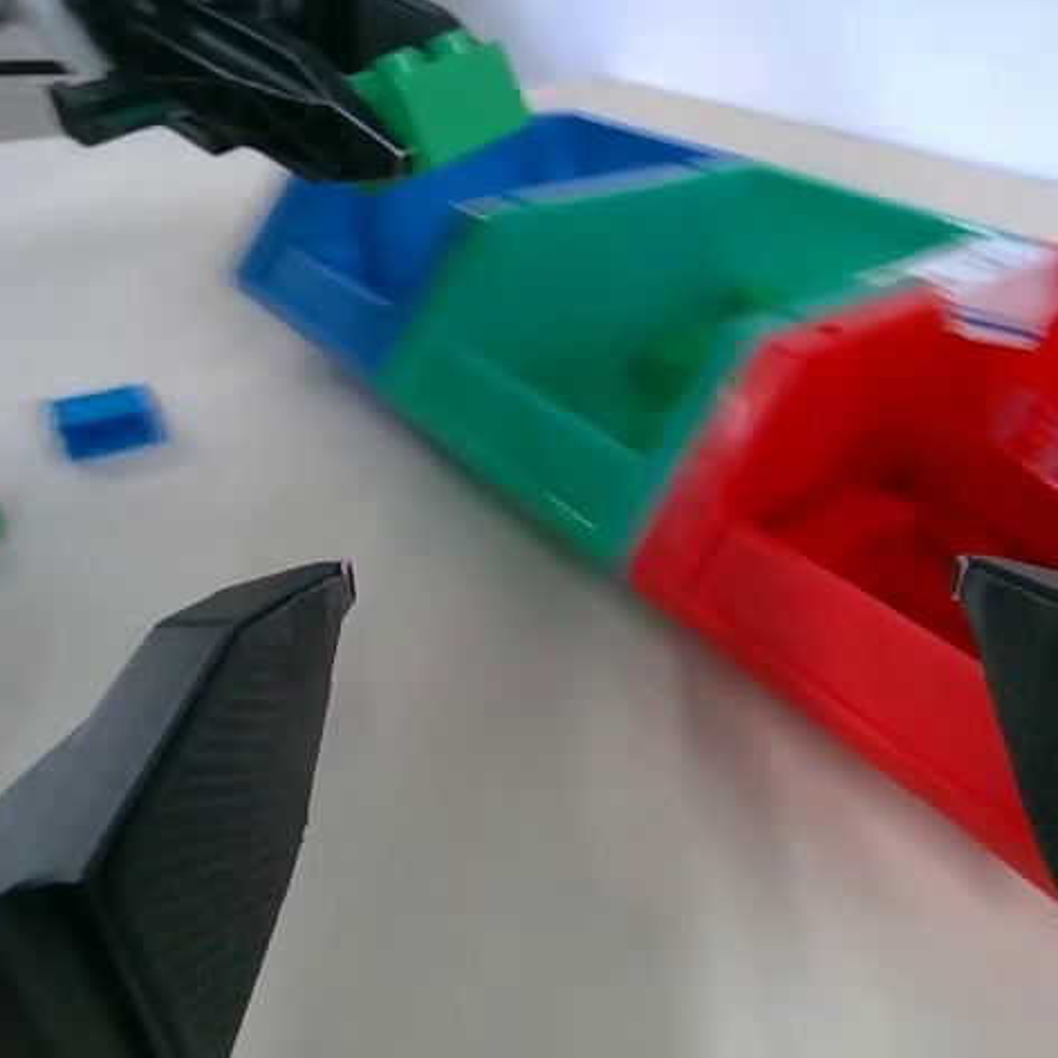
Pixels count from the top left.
- Please check if the blue block near 97,424's width goes beyond 5 cm. Write 1 for yes and 0 for no.
- 0
- Please check if the green block near 451,99's width goes beyond 4 cm. Write 1 for yes and 0 for no.
- 0
- Can you see whether the green block near 451,99 or the blue block near 97,424 is farther from the camera?
- the blue block
- Roughly how far is the blue block near 97,424 from the green block near 451,99 in the actual scene (cm)?
- about 16.6 cm
